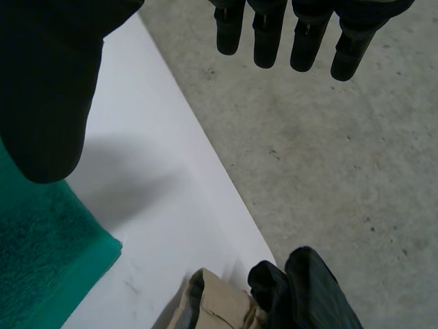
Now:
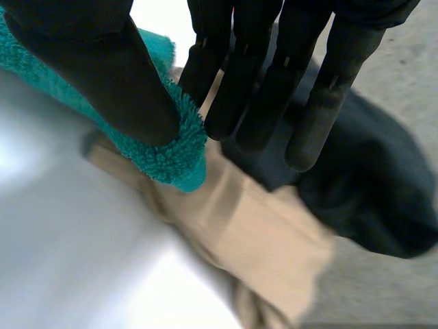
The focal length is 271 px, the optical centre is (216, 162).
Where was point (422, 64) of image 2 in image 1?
[424, 259]
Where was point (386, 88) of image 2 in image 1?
[385, 272]
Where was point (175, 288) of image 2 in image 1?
out of view
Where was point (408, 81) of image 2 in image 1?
[409, 271]
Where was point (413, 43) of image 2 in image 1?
[417, 237]
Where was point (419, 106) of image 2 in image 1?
[418, 300]
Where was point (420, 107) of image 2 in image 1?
[420, 302]
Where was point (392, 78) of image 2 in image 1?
[393, 264]
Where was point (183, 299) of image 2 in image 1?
out of view
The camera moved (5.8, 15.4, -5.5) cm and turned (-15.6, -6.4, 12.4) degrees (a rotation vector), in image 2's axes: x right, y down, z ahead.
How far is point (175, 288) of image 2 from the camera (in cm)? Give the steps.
Same point in image 1: out of view, so can't triangulate
Estimated depth ≈ 30.5 cm
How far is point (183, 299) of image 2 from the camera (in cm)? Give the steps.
Same point in image 1: out of view, so can't triangulate
Estimated depth ≈ 30.6 cm
